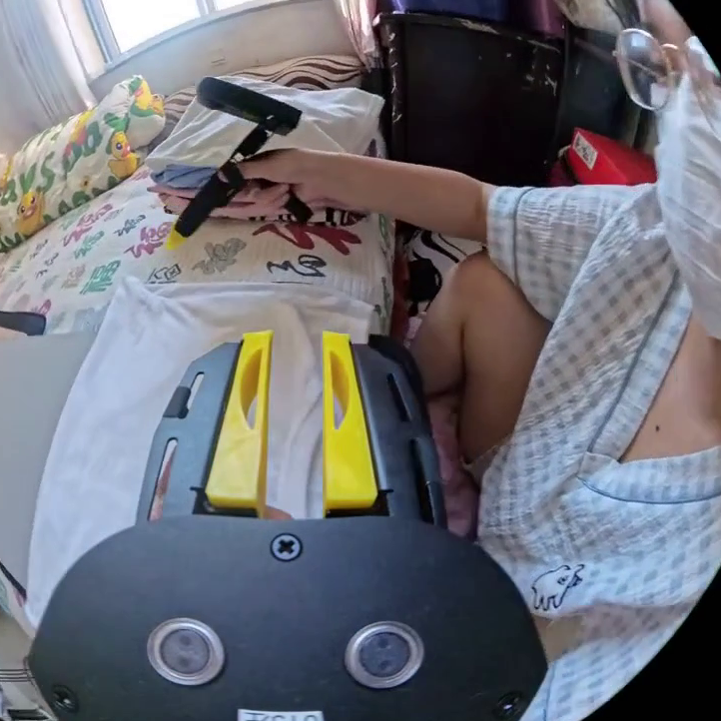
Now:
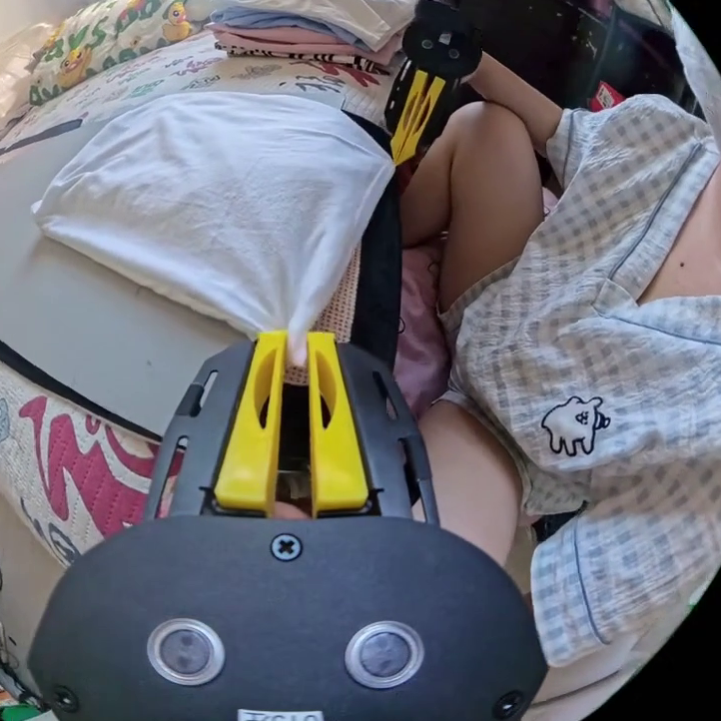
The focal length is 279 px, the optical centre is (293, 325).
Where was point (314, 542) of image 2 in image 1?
on the gripper
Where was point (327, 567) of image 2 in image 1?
on the gripper
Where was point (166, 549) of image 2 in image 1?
on the gripper
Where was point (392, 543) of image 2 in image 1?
on the gripper
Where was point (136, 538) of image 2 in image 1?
on the gripper
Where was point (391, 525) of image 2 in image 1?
on the gripper
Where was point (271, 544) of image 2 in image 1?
on the gripper
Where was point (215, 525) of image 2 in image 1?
on the gripper
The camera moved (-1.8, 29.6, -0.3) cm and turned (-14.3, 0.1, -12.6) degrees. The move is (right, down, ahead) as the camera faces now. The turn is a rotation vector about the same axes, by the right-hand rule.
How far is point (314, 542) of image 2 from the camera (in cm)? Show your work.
Same point in image 1: it moves with the camera, so can't triangulate
Estimated depth ≈ 4.7 cm
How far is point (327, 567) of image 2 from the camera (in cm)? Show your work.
Same point in image 1: it moves with the camera, so can't triangulate
Estimated depth ≈ 4.2 cm
